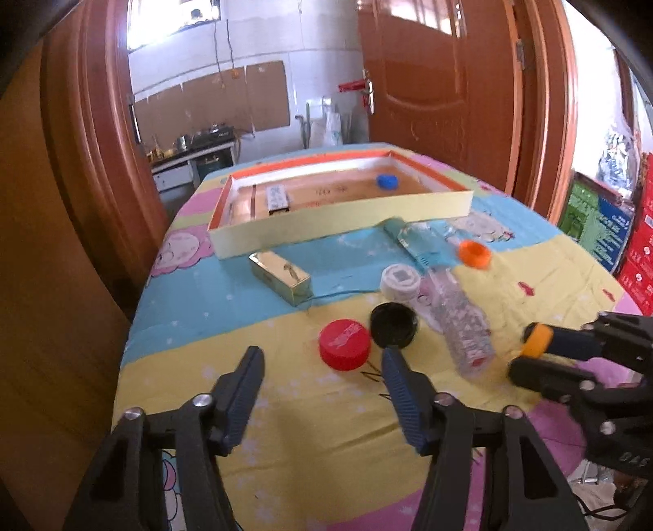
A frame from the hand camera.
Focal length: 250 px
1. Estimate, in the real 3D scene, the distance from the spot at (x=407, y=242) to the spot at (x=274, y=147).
216.5cm
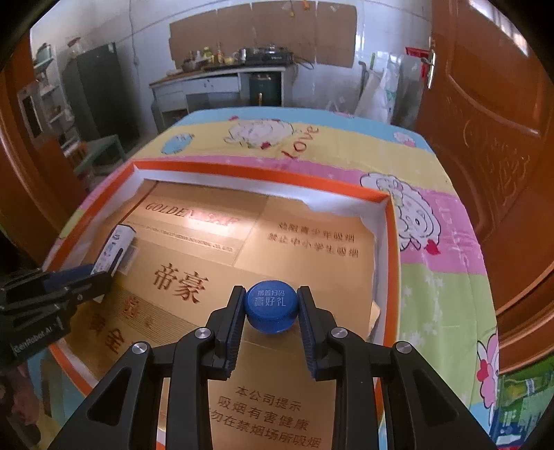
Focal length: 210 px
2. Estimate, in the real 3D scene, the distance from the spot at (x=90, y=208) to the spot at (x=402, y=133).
52.7cm
